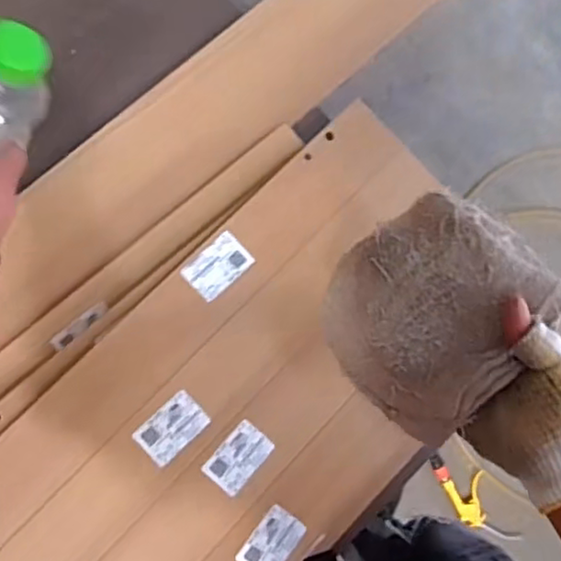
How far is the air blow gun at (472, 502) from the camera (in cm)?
143.4
